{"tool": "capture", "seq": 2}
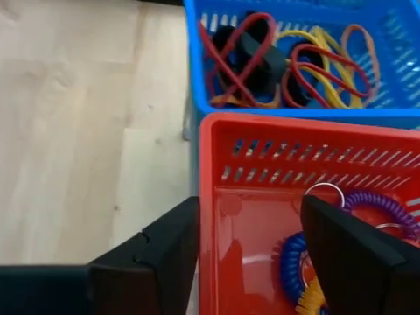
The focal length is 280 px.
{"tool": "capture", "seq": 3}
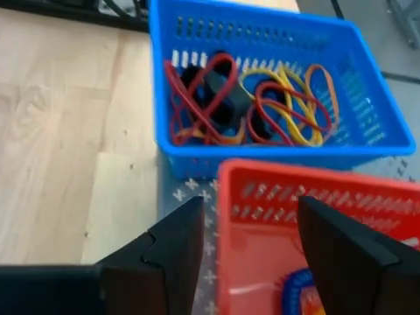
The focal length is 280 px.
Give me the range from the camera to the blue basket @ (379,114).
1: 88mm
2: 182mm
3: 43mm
2
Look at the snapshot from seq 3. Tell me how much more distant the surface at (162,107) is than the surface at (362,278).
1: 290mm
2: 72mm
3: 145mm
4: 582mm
2
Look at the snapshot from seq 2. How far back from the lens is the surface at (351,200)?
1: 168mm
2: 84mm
1
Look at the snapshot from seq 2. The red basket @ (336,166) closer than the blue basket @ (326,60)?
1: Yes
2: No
1
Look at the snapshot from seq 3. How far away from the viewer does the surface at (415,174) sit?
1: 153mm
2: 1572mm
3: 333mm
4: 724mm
2
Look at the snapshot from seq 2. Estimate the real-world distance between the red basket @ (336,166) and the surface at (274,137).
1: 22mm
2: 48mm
2
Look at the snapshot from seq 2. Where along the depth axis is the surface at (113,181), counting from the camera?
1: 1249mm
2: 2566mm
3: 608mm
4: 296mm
4
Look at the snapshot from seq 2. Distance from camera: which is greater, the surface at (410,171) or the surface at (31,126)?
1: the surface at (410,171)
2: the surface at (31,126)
2
